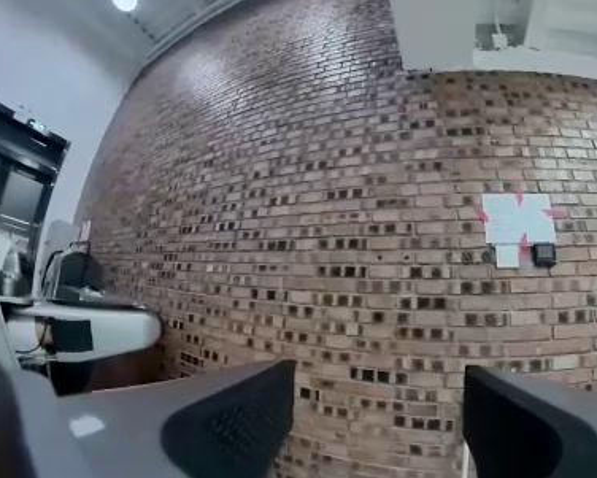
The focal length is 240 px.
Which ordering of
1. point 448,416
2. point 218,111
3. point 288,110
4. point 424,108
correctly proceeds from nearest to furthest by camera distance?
point 448,416 < point 424,108 < point 288,110 < point 218,111

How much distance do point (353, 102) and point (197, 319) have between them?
1541 millimetres

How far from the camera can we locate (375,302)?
0.902 metres

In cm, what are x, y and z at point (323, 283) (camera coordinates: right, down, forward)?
(10.3, 19.5, 104.6)

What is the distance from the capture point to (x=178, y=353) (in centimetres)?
146.6

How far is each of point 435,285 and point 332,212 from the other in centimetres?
56.8

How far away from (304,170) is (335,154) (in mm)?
188

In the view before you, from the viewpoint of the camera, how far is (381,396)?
789 mm

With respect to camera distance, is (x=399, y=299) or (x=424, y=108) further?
(x=424, y=108)

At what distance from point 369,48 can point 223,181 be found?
4.275 feet

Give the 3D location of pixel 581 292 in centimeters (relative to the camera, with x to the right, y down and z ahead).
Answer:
(100.5, 19.7, 46.6)

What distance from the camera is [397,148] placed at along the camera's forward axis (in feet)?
3.356

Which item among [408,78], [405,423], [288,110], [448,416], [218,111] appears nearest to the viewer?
[448,416]

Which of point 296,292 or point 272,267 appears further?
point 272,267

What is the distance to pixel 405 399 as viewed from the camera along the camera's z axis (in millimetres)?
738

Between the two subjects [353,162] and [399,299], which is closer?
[399,299]

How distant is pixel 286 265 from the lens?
117.3 cm

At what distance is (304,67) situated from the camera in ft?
5.181

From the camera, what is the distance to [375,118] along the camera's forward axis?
113.5 cm

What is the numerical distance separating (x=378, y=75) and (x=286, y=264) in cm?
119.4

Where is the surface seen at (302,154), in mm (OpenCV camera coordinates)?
(9, -461, 1312)

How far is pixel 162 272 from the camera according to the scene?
174.6cm

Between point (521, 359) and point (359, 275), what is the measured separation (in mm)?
721
